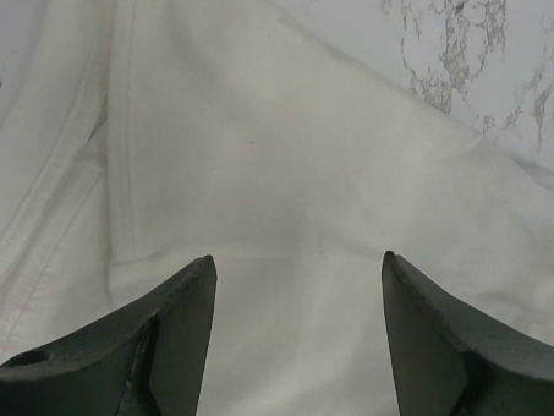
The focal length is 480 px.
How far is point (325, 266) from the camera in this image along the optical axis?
0.26 m

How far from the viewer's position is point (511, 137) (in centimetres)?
33.9

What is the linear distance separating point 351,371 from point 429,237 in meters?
0.09

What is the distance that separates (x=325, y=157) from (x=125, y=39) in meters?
0.11

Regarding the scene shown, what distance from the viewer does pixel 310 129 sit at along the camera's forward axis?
235 mm

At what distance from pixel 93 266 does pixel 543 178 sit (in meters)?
0.27

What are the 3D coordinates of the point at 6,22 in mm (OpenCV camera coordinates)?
(-102, -70, 184)

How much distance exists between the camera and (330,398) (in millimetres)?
274

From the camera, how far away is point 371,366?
0.940 feet

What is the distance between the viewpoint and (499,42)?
0.32m

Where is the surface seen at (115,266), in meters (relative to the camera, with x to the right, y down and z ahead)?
(-0.067, 0.024, 0.202)

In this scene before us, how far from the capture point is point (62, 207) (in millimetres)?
194

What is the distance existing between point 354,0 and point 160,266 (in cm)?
17.5

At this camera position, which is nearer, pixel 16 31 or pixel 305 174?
pixel 16 31

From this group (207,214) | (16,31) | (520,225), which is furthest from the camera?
(520,225)

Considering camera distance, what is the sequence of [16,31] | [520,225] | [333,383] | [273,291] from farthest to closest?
[520,225], [333,383], [273,291], [16,31]

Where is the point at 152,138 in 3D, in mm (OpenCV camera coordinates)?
(-52, -29, 204)

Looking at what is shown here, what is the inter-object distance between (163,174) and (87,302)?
61 millimetres

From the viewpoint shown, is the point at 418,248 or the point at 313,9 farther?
the point at 418,248

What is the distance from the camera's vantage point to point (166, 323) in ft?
0.32

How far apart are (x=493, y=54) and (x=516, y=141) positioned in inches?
2.60

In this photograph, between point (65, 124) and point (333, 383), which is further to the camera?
point (333, 383)

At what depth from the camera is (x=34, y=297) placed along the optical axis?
19.0cm
